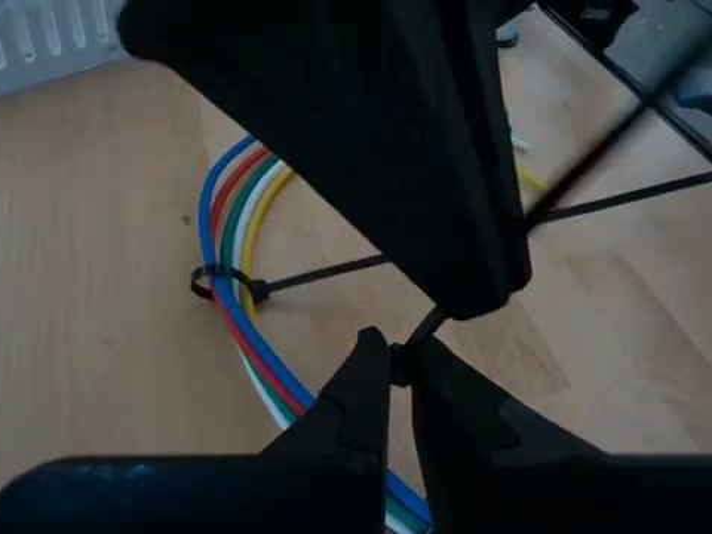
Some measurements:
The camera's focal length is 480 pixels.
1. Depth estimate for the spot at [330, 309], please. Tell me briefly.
205 mm, roughly.
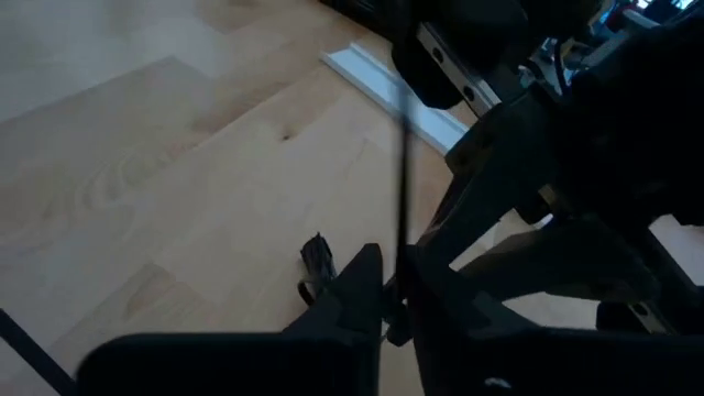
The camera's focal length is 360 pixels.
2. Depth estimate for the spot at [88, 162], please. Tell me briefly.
218 mm, roughly.
